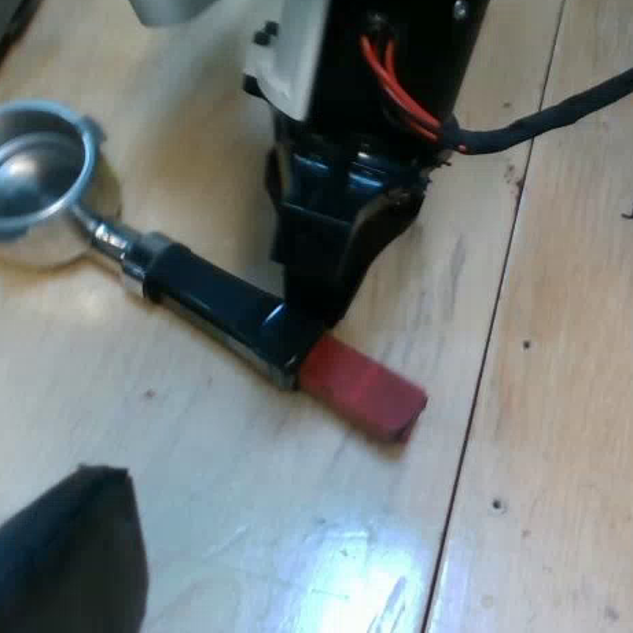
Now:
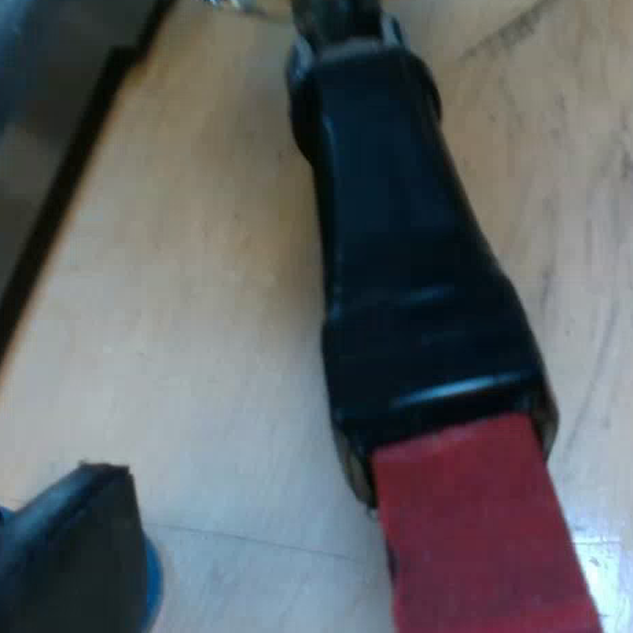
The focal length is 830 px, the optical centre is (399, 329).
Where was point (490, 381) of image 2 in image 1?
moved
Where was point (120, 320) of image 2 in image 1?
out of view
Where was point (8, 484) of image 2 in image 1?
out of view
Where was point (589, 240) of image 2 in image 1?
[376, 287]
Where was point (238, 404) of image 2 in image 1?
[49, 402]
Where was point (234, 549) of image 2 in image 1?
hidden
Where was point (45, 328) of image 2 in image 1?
out of view
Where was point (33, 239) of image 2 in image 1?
out of view
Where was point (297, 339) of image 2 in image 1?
[111, 349]
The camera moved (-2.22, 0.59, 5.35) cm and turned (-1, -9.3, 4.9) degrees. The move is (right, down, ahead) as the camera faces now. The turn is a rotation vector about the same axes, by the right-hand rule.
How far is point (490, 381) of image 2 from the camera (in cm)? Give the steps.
In image 1: it moved, so can't triangulate
Depth ≈ 12.5 cm
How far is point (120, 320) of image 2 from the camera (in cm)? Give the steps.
In image 1: out of view, so can't triangulate
Depth ≈ 30.3 cm
